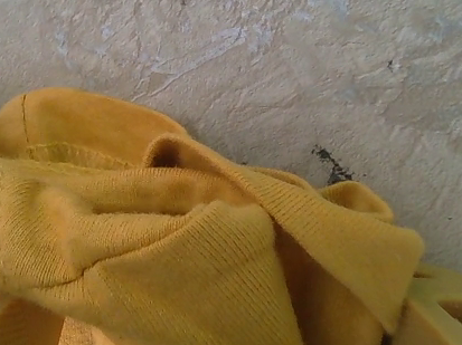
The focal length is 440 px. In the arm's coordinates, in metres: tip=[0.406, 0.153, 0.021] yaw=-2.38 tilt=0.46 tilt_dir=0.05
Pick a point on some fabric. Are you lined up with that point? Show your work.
Fabric: pixel (195, 265)
Where the gripper would land: (209, 269)
Error right in the picture ≈ 0.008 m (as if seen from straight overhead; perspective puts the point's pixel left of the landing spot)
Error up in the picture ≈ 0.016 m
Picture right, in the arm's axes = (cos(yaw), sin(yaw)) = (cos(-2.38), sin(-2.38)) = (-0.724, -0.690)
Picture up, in the arm's axes = (-sin(yaw), cos(yaw)) = (0.690, -0.724)
Move = error right × picture right + error up × picture up = 0.008 × (-0.724, -0.690) + 0.016 × (0.690, -0.724) = (0.005, -0.017) m
New position = tip + move = (0.406, 0.153) + (0.005, -0.017) = (0.411, 0.136) m
Length of the move = √(0.005² + (-0.017)²) = 0.018 m
Lined up (within 0.02 m)? 0.018 < 0.02, so yes
